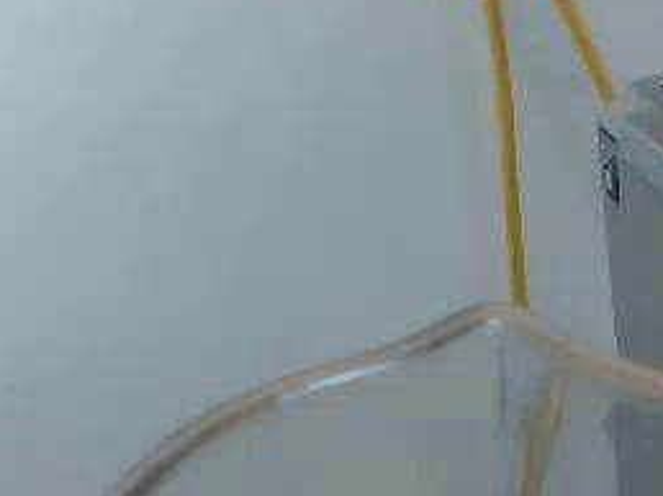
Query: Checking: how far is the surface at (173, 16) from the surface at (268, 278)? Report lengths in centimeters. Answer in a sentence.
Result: The actual distance between the surface at (173, 16) and the surface at (268, 278) is close to 19.3 cm.
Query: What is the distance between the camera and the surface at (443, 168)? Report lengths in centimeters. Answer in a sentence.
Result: The z-distance from the camera to the surface at (443, 168) is 113.7 cm.
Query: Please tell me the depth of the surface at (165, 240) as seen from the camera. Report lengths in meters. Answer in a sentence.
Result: From where the picture was taken, the surface at (165, 240) is about 1.133 m away.
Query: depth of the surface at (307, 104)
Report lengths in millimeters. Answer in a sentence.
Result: Seen from the camera, the surface at (307, 104) lies at a depth of 1126 mm.
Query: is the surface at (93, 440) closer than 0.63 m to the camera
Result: No
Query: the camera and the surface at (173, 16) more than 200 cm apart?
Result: No
